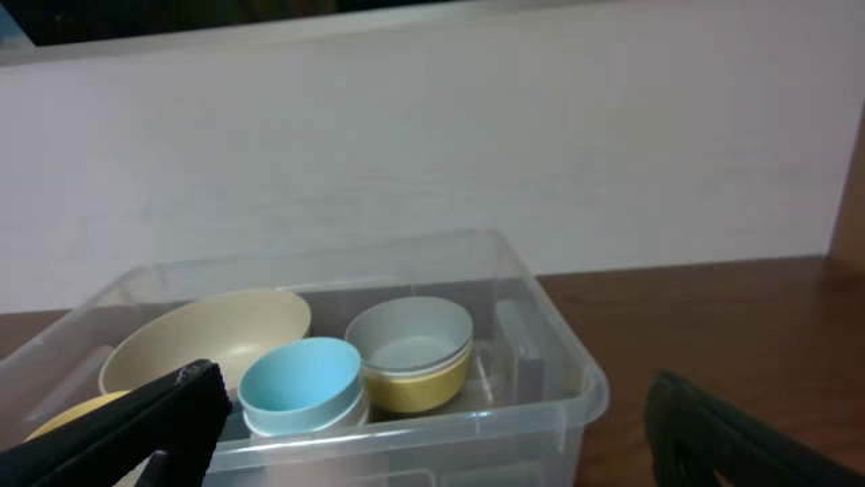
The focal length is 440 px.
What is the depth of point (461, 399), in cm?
41.4
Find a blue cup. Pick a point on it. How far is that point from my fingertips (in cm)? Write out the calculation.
Where the fingertips would meet: pixel (427, 403), depth ≈ 9.5 cm
Blue cup: pixel (302, 387), depth ≈ 29.9 cm
Ahead = object depth - fingertip depth = 29.9 - 9.5 = 20.4 cm
Right of the fingertips ≈ -8.6 cm
Down from the fingertips ≈ 6.5 cm
Distance = √(ahead² + right² + down²) = √(20.4² + (-8.6)² + 6.5²) = 23.1 cm
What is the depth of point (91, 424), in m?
0.06
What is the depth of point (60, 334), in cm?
34.0
